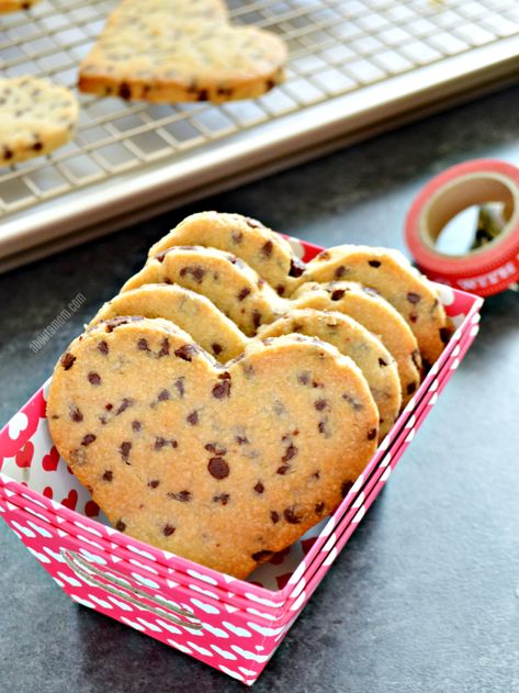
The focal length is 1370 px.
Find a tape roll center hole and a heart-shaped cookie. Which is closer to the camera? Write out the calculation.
Tape roll center hole: at (469, 215), depth ≈ 48.2 cm
Heart-shaped cookie: at (212, 437), depth ≈ 33.0 cm
Depths: 33.0 < 48.2
Closer to the camera: heart-shaped cookie
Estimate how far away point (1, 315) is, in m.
0.451
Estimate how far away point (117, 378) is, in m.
0.336
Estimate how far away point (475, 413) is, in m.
0.419
